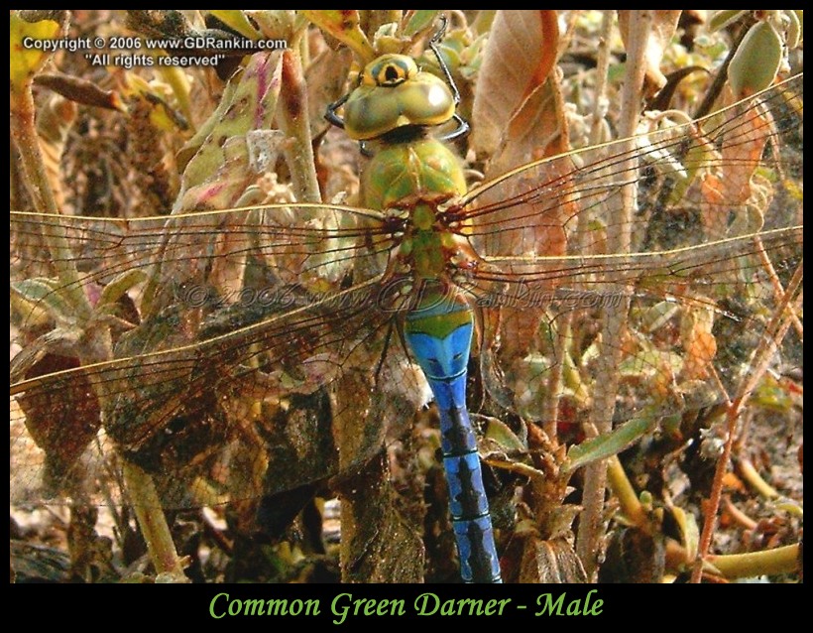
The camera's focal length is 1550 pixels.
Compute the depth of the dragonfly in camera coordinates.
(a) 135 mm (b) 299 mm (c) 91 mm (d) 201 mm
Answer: a
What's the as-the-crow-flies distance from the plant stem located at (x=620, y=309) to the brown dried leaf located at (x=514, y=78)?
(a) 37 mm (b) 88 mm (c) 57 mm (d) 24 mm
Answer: d
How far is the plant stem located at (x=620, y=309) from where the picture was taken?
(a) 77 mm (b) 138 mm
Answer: b
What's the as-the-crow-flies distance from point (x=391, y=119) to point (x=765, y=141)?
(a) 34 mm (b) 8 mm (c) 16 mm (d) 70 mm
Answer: a
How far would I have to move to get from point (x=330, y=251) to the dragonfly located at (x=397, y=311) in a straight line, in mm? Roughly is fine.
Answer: 8 mm
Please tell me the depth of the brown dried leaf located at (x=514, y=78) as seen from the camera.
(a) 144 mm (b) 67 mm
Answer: a
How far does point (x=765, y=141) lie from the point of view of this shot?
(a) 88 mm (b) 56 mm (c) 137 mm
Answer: c
